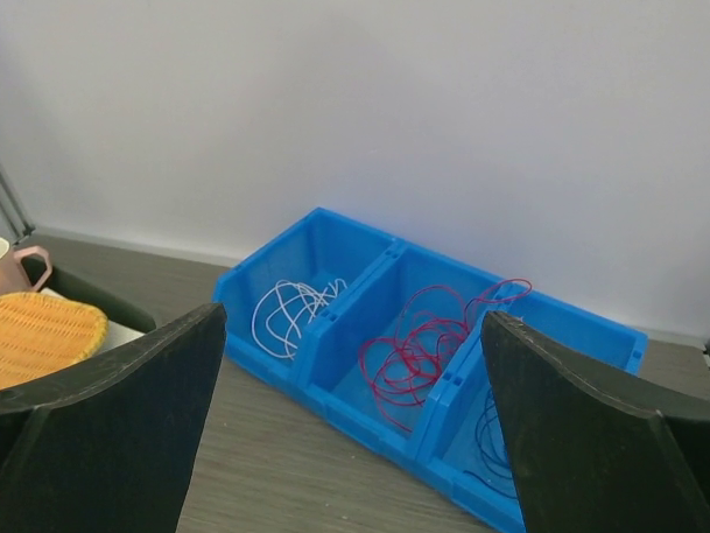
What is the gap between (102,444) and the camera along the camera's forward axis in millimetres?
81

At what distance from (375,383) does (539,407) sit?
0.48 meters

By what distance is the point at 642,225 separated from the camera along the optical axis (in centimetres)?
57.0

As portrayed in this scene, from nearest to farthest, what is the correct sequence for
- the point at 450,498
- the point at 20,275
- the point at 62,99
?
the point at 450,498 < the point at 20,275 < the point at 62,99

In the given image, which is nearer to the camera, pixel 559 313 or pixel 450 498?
pixel 450 498

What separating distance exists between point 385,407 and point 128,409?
482mm

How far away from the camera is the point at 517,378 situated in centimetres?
11.7

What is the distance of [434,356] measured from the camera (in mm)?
599

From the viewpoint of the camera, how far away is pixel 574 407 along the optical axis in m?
0.09

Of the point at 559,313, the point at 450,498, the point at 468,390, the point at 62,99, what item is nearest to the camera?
the point at 450,498

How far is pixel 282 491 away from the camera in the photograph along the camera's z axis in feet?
1.54

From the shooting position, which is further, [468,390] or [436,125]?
[436,125]

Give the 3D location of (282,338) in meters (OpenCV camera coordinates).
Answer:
(-0.098, 0.098, 0.624)

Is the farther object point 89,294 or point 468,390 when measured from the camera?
point 89,294

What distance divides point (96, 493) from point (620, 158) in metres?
0.59

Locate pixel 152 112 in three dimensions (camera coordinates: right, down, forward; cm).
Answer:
(-29.1, -22.1, 65.3)

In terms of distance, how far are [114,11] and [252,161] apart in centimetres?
24.7

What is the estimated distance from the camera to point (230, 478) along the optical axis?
482mm

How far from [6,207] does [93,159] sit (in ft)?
0.79

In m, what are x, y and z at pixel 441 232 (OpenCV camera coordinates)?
(0.124, -0.048, 0.654)

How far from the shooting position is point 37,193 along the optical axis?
0.81 metres

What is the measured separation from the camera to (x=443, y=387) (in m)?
0.43

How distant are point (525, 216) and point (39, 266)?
2.230 feet
